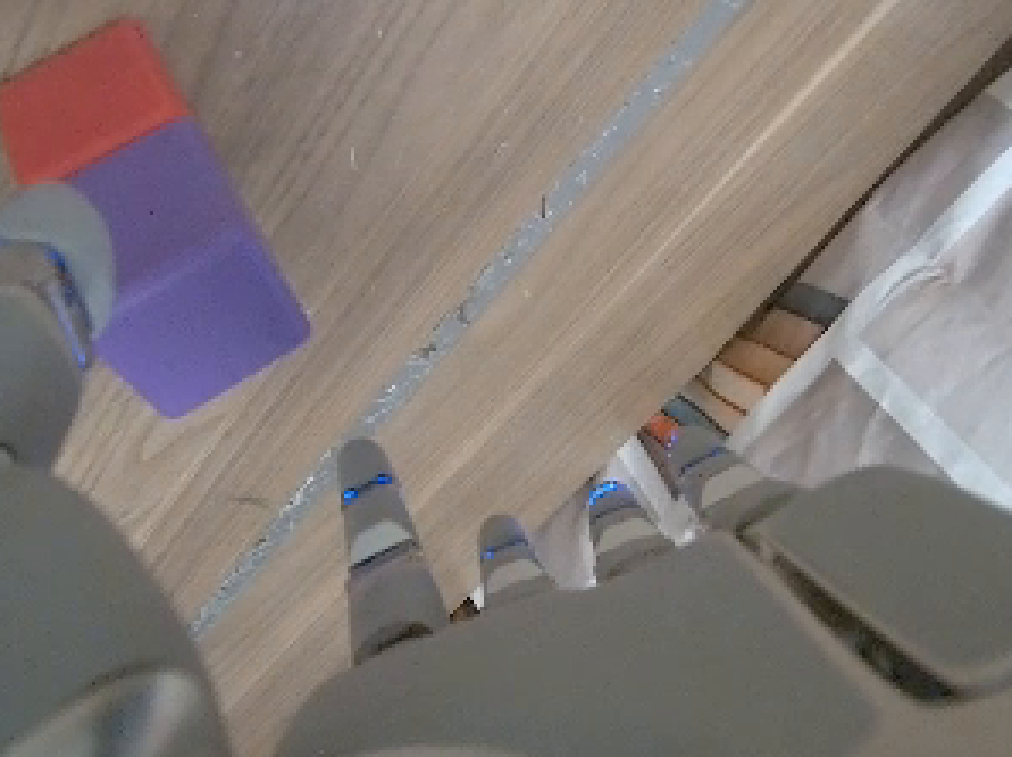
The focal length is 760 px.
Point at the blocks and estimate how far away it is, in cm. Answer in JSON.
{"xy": [151, 213], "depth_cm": 15.9}
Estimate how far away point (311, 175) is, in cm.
25.8
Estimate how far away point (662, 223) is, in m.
0.39
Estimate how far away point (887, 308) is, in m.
0.47
